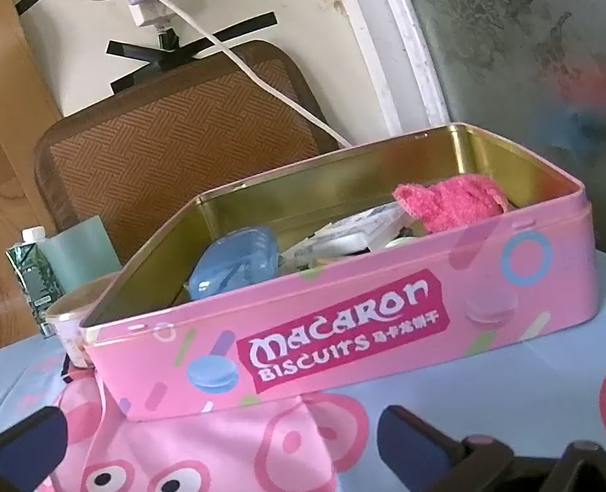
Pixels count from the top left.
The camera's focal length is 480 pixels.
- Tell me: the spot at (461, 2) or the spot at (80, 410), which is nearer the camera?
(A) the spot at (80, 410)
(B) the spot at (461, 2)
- (A) the spot at (80, 410)
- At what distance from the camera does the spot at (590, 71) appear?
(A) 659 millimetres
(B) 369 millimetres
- (B) 369 millimetres
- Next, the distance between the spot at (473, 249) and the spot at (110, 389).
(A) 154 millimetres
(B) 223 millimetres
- (B) 223 millimetres
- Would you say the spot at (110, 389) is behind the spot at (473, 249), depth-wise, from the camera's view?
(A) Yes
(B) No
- (A) Yes
